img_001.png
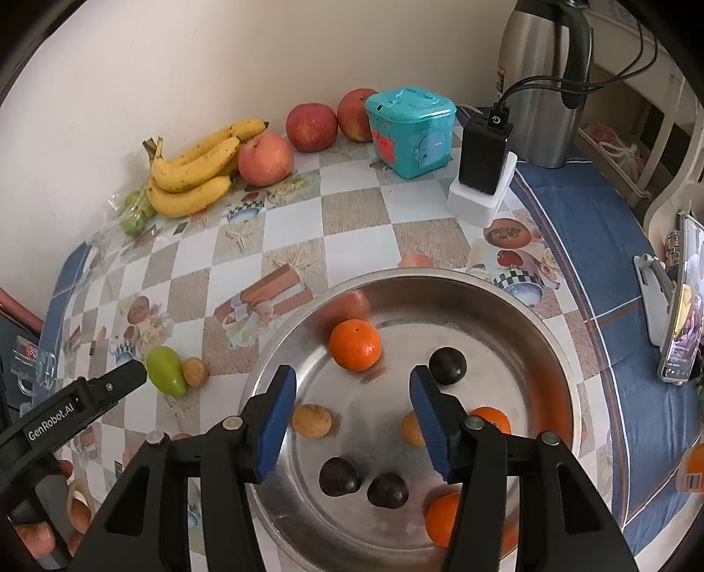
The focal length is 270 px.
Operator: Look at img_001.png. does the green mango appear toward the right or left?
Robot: Left.
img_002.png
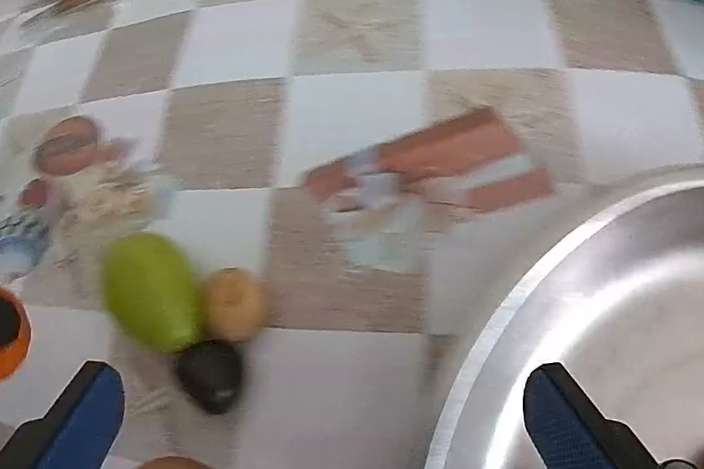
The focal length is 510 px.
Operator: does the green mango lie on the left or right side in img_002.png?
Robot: Left.
